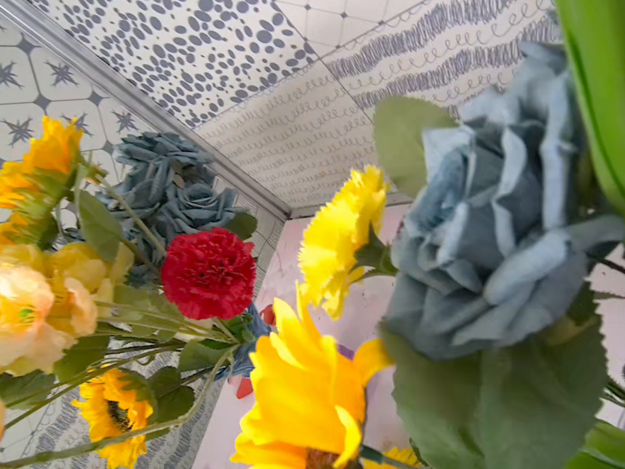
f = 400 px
Sliding the leaf at (x=101, y=230) over to the small sunflower at (x=109, y=405) would move it in the image in this vertical direction: down.
Carrying the small sunflower at (x=109, y=405) to the red rose at (x=209, y=265) means a horizontal move to the right in the frame.
to get centred horizontally in the frame, the leaf at (x=101, y=230) needs to go right.
Sliding the small sunflower at (x=109, y=405) over to the red rose at (x=209, y=265) would move it in the image in this vertical direction: up.
